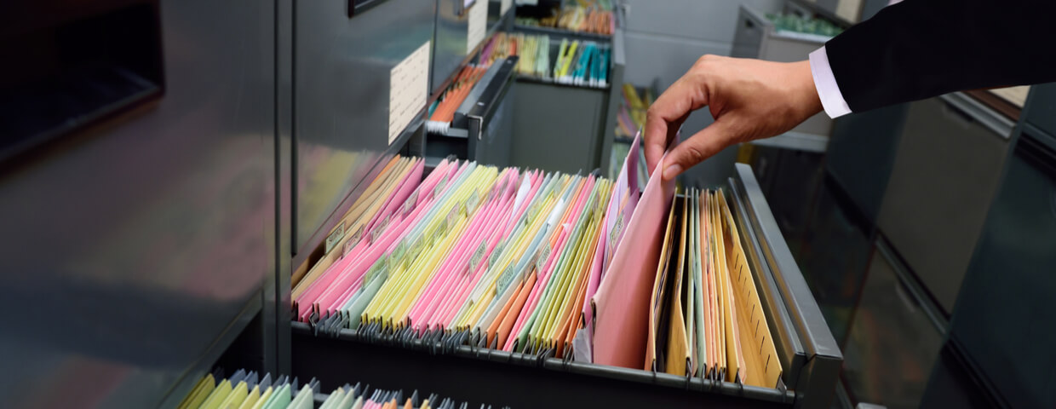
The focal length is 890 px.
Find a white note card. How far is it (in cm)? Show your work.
Pixel: (408, 90)
Edge pixels: (391, 144), (426, 41)
Size in pixels = √((426 - 391)² + (144 - 41)²) = 109 px
True size ≈ 12.9 cm
Depth = focal length · true size / size in pixels = 890 · 12.9 / 109 = 105.3 cm
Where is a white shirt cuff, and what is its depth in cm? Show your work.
Pixel: (827, 84)
Edge pixels: (814, 49), (839, 117)
Size in pixels = √((839 - 814)² + (117 - 49)²) = 72 px
True size ≈ 8.0 cm
Depth = focal length · true size / size in pixels = 890 · 8.0 / 72 = 98.9 cm
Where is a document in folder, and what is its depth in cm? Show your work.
Pixel: (633, 280)
Edge pixels: (611, 365), (673, 141)
Size in pixels = √((673 - 611)² + (365 - 141)²) = 232 px
True size ≈ 22.5 cm
Depth = focal length · true size / size in pixels = 890 · 22.5 / 232 = 86.3 cm
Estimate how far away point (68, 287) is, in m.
0.522
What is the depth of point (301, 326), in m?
0.790
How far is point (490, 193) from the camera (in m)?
1.042
